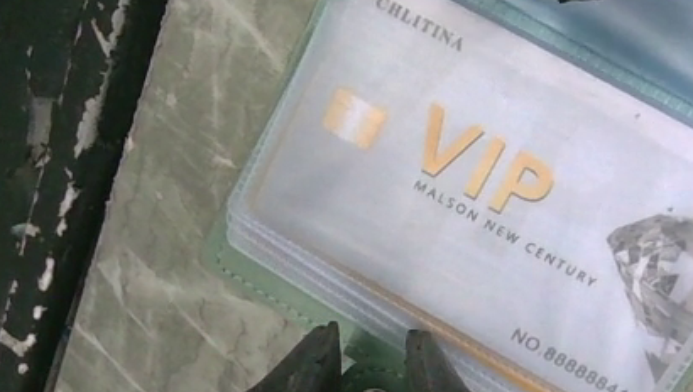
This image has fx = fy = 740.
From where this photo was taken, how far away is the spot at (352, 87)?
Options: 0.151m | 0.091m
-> 0.151m
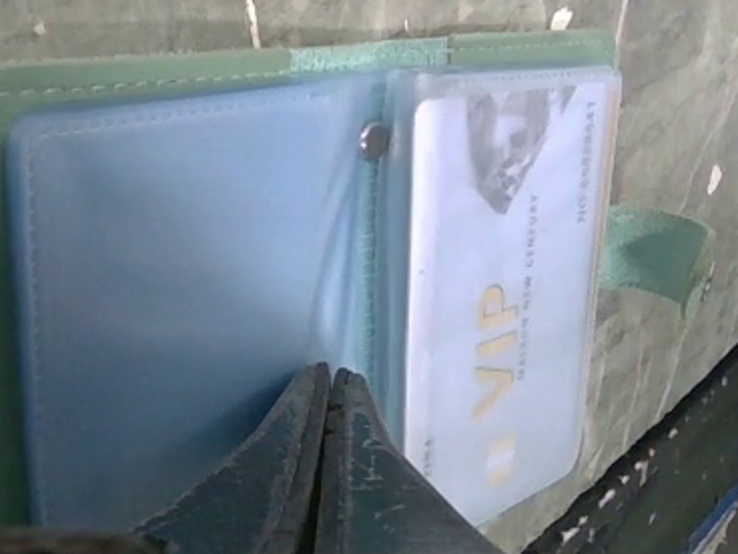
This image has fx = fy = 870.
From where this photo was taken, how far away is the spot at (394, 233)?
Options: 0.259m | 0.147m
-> 0.147m
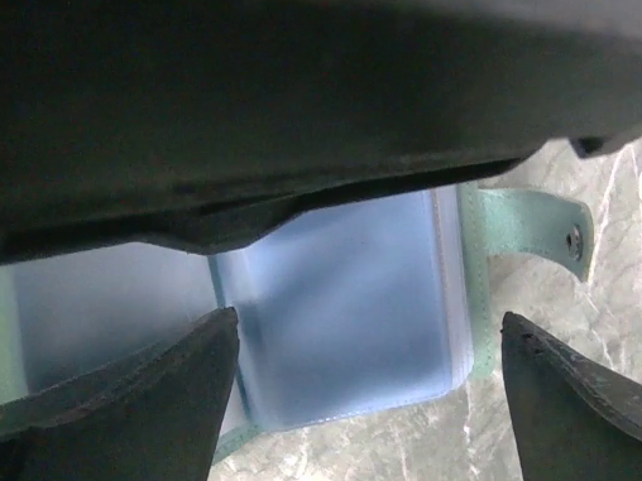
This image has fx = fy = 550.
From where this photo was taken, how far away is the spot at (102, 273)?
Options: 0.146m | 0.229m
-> 0.146m
